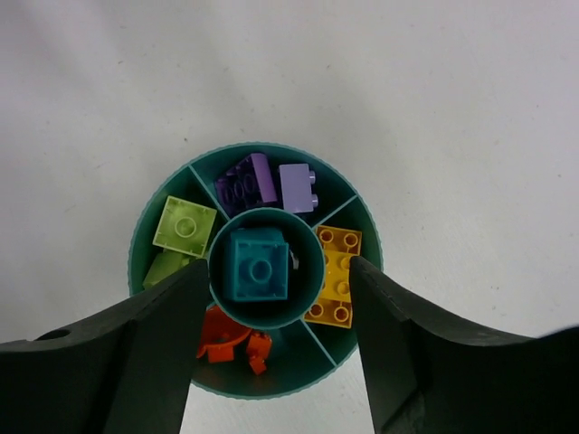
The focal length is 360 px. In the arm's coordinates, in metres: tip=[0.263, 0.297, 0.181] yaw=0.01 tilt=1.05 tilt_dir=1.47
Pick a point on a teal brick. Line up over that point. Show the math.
Teal brick: at (261, 264)
Going straight down, the gripper lands at: (265, 269)
Gap right in the image ≈ -0.002 m
Gap up in the image ≈ 0.002 m
Image right, in the arm's axes = (cos(yaw), sin(yaw)) = (cos(0.01), sin(0.01)) = (1.000, 0.010)
Image up, in the arm's axes = (-sin(yaw), cos(yaw)) = (-0.010, 1.000)
Move = gap right · image right + gap up · image up = -0.002 · (1.000, 0.010) + 0.002 · (-0.010, 1.000) = (-0.002, 0.002) m
New position = tip + move = (0.263, 0.297) + (-0.002, 0.002) = (0.261, 0.299) m
Length of the move = √((-0.002)² + 0.002²) = 0.003 m
Lined up to begin with (within 0.02 m)? 0.003 < 0.02, so yes
